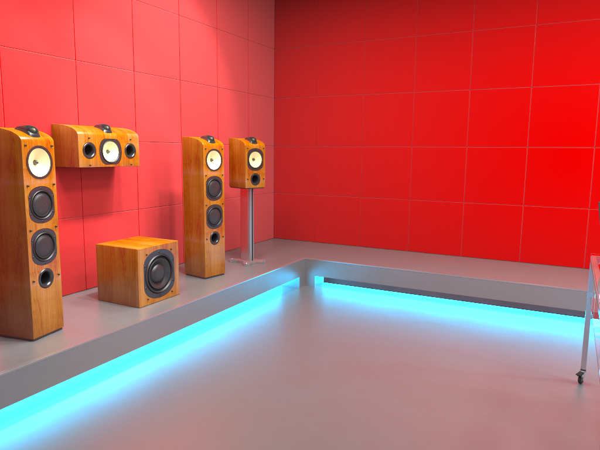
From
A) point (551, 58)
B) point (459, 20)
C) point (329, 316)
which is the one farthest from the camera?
point (459, 20)

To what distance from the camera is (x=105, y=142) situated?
3270mm

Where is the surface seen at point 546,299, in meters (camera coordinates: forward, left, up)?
(3.76, -1.79, -0.54)

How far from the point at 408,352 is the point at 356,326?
530mm

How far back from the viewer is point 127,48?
3.67 metres

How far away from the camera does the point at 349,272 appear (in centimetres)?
446

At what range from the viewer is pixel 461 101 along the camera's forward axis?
4632mm

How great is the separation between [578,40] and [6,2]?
407cm

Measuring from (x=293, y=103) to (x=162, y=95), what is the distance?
1.73m

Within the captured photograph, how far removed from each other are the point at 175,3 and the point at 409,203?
106 inches

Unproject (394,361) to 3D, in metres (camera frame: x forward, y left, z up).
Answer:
(2.99, -0.54, -0.79)

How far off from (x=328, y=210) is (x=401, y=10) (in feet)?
6.63

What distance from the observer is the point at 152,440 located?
7.05 ft

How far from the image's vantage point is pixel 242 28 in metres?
4.89

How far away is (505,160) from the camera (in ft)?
14.8

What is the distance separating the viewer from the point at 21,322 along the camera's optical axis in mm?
2561

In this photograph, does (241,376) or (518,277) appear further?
(518,277)

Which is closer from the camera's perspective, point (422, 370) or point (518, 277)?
point (422, 370)

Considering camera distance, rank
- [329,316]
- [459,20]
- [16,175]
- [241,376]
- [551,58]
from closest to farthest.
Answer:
[16,175]
[241,376]
[329,316]
[551,58]
[459,20]

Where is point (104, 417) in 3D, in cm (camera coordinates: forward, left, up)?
(233, 88, -86)

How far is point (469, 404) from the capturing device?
2484 mm

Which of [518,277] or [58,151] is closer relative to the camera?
[58,151]

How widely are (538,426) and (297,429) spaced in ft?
3.49
